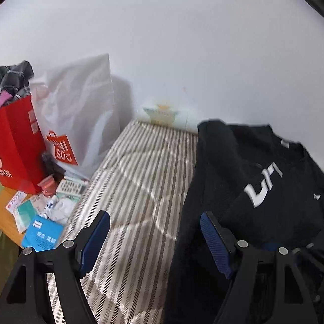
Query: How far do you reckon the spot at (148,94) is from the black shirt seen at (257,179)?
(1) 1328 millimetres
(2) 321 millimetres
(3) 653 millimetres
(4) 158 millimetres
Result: 2
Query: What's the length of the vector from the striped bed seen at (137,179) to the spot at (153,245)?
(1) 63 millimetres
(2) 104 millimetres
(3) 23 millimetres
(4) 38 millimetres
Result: 2
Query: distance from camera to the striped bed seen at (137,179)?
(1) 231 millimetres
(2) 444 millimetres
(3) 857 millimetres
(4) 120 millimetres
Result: 1
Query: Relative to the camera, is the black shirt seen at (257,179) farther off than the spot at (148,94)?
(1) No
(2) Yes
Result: 1
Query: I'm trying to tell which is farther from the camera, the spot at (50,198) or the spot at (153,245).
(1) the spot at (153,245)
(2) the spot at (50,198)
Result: 2
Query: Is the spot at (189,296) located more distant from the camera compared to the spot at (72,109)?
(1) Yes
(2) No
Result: 2
